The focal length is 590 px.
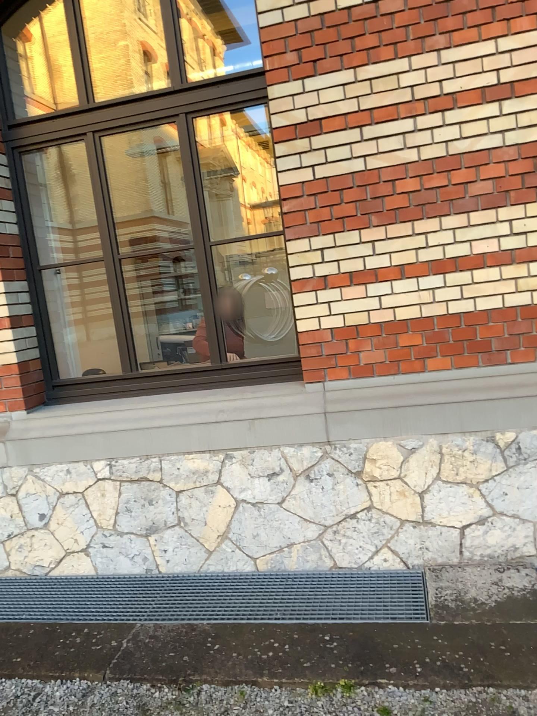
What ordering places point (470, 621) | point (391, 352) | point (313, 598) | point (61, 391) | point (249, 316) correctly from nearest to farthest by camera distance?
point (470, 621) → point (313, 598) → point (391, 352) → point (61, 391) → point (249, 316)

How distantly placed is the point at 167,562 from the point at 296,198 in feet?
7.03

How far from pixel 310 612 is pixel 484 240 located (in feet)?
6.50

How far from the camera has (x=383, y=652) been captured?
2.42m

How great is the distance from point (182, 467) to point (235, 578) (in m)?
0.66

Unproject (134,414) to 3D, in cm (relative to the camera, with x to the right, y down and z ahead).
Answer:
(-76, 37, 339)

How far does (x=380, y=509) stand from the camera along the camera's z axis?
3.11 m

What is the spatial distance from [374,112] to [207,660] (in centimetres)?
266

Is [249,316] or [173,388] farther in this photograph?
[249,316]

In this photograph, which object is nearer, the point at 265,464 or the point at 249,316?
the point at 265,464

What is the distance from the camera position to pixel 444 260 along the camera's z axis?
298cm

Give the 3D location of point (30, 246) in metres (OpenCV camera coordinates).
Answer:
(-1.46, -0.64, 3.65)

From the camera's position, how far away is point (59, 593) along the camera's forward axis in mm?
3221

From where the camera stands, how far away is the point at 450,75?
9.40 ft

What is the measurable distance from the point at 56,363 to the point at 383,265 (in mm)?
2262

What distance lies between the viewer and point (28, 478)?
3533mm

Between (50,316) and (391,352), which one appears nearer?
(391,352)

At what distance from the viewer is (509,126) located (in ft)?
9.30

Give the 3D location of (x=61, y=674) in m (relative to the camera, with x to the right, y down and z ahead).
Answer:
(-0.89, 1.40, 2.57)

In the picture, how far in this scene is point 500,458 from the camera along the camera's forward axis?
295 cm

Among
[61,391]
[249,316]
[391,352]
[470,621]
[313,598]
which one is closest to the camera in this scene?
[470,621]

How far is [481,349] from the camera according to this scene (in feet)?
9.82

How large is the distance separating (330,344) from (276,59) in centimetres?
149
